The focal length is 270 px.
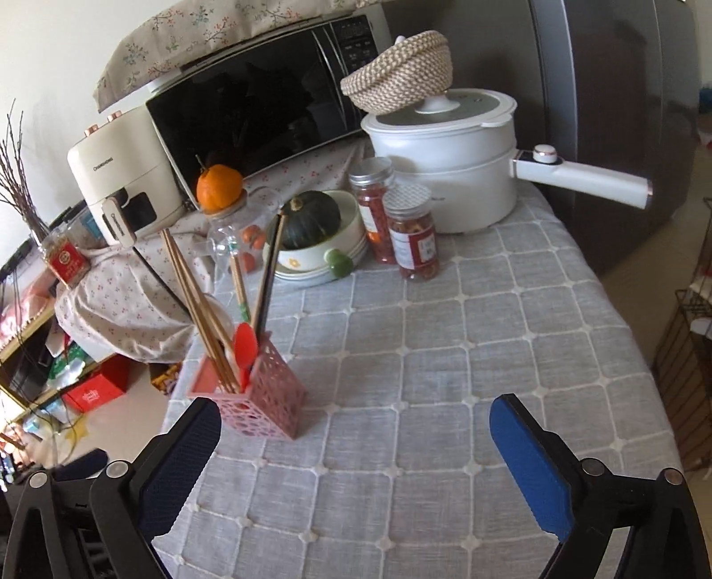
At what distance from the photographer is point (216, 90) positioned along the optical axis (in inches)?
18.25

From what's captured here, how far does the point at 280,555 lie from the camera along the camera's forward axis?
0.750 ft

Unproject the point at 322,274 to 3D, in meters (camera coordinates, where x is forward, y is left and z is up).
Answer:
(0.453, 0.048, 0.034)

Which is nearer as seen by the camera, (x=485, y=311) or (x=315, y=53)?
(x=485, y=311)

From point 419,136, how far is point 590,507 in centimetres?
40.3

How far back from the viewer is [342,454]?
0.972 feet

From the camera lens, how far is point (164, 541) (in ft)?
0.804

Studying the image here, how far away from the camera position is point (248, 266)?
556 millimetres

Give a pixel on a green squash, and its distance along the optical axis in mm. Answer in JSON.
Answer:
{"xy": [311, 218], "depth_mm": 441}

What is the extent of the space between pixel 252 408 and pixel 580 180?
0.475 m

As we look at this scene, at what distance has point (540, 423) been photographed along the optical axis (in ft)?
0.841

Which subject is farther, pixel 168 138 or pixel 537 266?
pixel 168 138

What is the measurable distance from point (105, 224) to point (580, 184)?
90.4 cm

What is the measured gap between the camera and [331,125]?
593 mm

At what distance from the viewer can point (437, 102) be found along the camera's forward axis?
40.0cm

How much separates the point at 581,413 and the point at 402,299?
0.259 meters

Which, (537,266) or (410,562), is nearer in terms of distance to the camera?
(410,562)

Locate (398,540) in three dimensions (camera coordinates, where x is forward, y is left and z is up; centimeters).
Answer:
(22.0, -3.5, -20.3)

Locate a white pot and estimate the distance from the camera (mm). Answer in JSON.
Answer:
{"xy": [445, 173], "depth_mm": 396}
